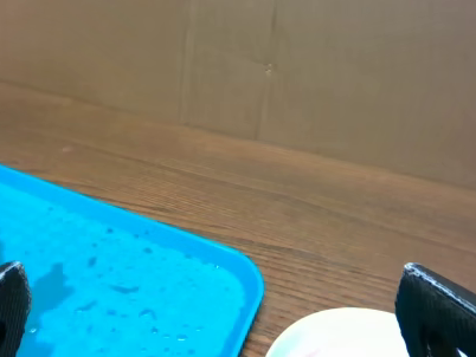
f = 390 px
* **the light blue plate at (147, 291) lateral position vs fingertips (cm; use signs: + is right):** -5.6
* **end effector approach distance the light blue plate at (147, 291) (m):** 0.175
